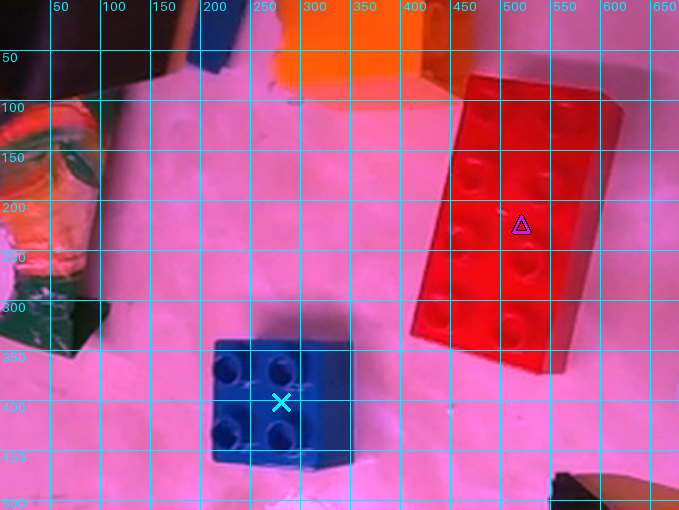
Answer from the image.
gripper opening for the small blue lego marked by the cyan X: 0.036 m
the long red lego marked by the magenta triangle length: 0.062 m
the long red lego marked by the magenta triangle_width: 0.035 m
